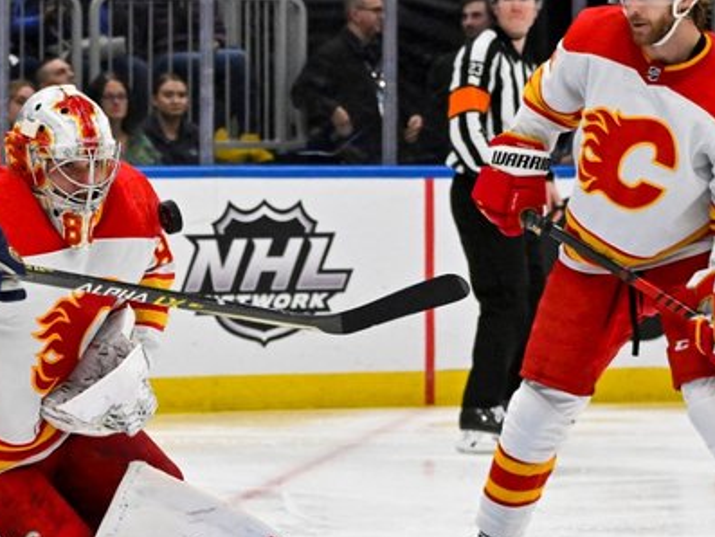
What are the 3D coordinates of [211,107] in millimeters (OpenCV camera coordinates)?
(-485, -537, 18137)

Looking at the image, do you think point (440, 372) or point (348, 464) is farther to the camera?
point (440, 372)

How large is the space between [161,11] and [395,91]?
873 mm

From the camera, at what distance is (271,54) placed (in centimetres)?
1843

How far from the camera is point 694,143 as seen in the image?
31.8ft

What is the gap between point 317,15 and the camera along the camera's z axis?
1850 cm

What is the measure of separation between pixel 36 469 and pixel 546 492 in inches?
208

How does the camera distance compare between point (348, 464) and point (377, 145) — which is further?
point (377, 145)

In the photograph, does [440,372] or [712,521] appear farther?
[440,372]

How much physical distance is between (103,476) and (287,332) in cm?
937

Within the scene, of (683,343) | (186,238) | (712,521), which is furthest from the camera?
(186,238)

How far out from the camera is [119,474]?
8.84 metres

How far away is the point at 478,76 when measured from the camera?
15.4 m

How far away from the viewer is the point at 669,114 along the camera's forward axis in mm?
9726

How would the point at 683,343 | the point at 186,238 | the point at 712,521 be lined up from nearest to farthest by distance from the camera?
the point at 683,343, the point at 712,521, the point at 186,238

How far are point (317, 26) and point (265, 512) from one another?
222 inches

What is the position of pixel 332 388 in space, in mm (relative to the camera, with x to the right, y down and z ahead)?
(-85, 403, 18338)

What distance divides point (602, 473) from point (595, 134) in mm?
4972

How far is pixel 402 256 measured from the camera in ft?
60.1

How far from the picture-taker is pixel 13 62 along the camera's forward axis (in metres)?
17.8

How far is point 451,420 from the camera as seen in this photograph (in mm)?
17540

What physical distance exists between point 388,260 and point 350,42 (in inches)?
29.8

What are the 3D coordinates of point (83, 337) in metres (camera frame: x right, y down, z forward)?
(-0.43, 0.11, 8.63)
